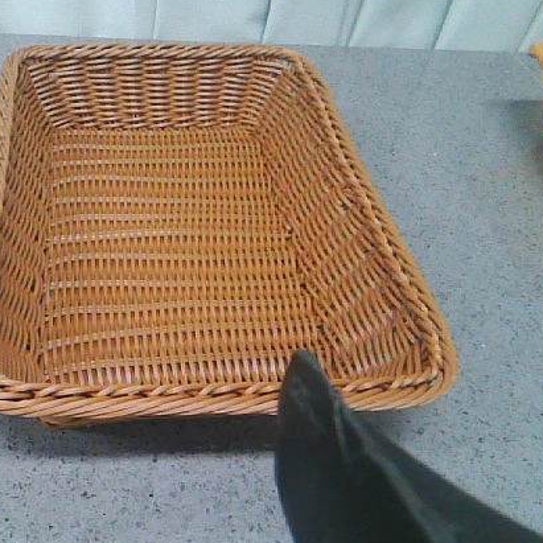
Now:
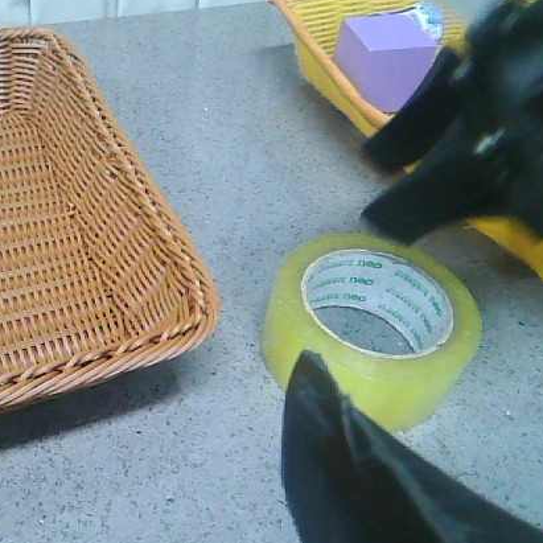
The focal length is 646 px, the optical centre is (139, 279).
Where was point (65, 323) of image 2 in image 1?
[270, 343]
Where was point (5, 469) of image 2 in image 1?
[199, 473]
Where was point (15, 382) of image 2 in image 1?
[239, 393]
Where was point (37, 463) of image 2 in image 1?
[230, 475]
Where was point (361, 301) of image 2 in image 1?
out of view
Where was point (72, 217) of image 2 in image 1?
[287, 239]
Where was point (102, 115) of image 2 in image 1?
[340, 144]
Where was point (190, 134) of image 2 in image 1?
[416, 177]
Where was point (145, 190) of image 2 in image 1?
[382, 229]
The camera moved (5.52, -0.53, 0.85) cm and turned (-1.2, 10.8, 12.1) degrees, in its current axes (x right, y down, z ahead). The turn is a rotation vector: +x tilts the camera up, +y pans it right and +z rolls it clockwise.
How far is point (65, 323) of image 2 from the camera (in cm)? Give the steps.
In image 1: (270, 343)
Lens distortion: small
With the camera's turn undone = (270, 343) rotated by (1.2, -10.8, -12.1) degrees = (156, 313)
Disparity in x = 156 − 65 = 91 px
Pixels from centre = 156 − 139 = 17 px
Depth = (focal length × move right − pixels from centre × move ahead) / disparity = (646 × 5.52 − 17 × 0.85) / 91 = (3565.92 − 14.45) / 91 = 3551.47 / 91 = 39.0 cm
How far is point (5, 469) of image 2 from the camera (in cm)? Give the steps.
In image 1: (199, 473)
Lens distortion: small
With the camera's turn undone = (199, 473) rotated by (1.2, -10.8, -12.1) degrees = (115, 453)
Disparity in x = 115 − 5 = 110 px
Pixels from centre = 115 − 139 = -24 px
Depth = (focal length × move right − pixels from centre × move ahead) / disparity = (646 × 5.52 − (-24) × 0.85) / 110 = (3565.92 − (-20.4)) / 110 = 3586.32 / 110 = 32.6 cm
